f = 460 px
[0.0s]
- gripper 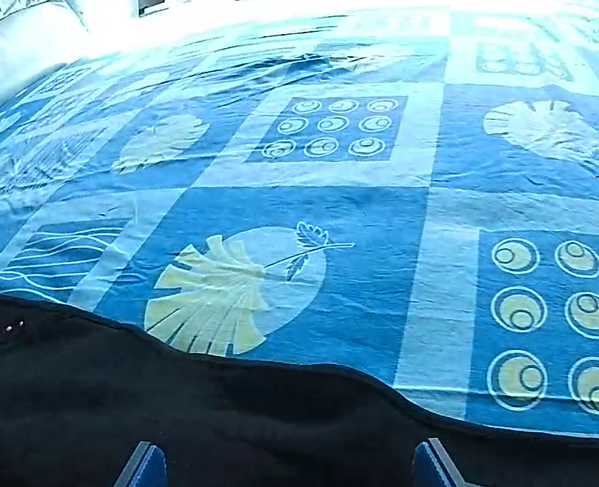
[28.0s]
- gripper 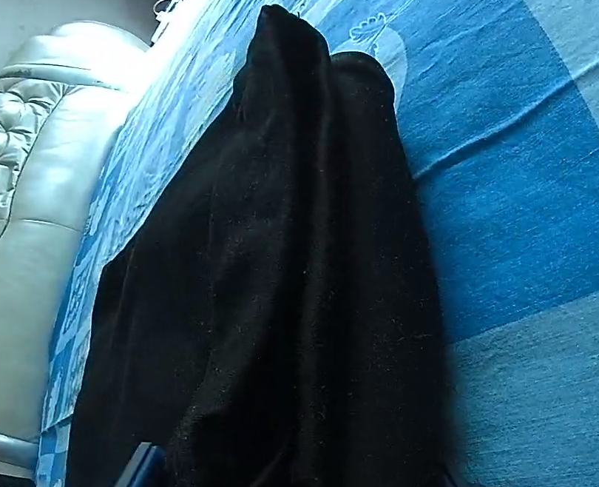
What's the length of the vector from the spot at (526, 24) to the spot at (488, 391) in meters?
approximately 0.123 metres
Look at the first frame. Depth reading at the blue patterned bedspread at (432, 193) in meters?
approximately 0.349 metres
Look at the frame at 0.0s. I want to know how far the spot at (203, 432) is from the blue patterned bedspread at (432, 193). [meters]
approximately 0.253 metres
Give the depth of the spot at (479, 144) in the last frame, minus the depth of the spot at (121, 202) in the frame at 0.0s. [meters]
-0.310 metres
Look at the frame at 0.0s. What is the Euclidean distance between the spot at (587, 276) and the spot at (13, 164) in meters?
approximately 0.822 metres
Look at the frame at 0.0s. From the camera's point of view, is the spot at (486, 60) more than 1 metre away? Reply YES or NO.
NO
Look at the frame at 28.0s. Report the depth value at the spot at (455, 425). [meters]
approximately 0.104 metres
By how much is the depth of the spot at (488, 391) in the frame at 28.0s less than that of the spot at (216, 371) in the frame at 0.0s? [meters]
0.128 metres
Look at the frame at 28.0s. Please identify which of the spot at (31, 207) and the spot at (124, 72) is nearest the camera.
the spot at (31, 207)
